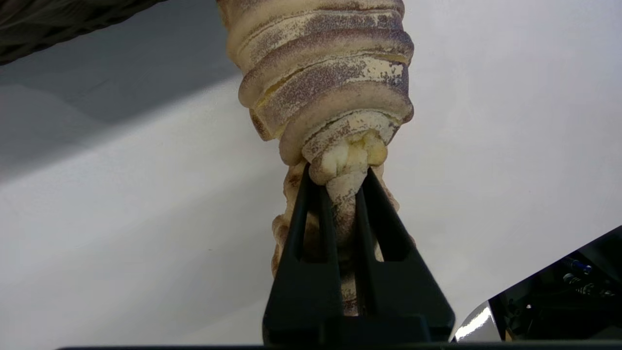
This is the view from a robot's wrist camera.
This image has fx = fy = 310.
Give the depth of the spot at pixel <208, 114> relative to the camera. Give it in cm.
18.6
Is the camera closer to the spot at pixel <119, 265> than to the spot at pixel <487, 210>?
yes
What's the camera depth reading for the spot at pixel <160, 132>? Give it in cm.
18.2
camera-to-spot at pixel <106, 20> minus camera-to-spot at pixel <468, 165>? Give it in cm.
-5.9
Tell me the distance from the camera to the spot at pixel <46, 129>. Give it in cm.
17.0
